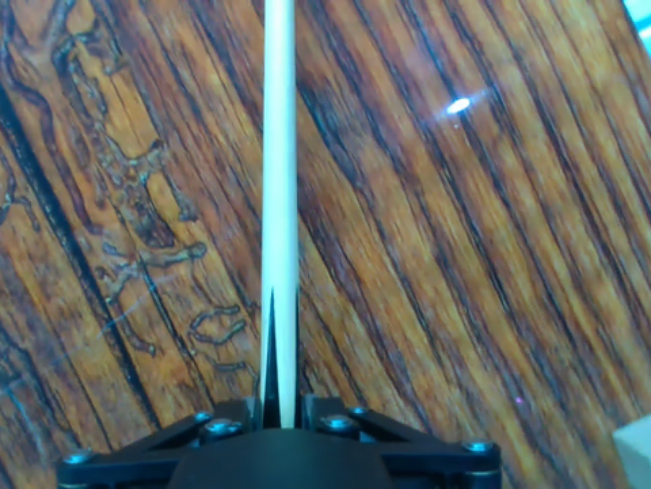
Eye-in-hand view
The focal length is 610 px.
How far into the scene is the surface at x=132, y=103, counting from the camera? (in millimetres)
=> 278
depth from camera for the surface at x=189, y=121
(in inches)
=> 11.1
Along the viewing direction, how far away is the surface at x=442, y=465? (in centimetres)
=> 11.8
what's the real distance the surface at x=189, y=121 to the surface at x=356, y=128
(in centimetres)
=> 7.9
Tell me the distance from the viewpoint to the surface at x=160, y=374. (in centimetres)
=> 29.1
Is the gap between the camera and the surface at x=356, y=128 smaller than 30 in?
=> yes
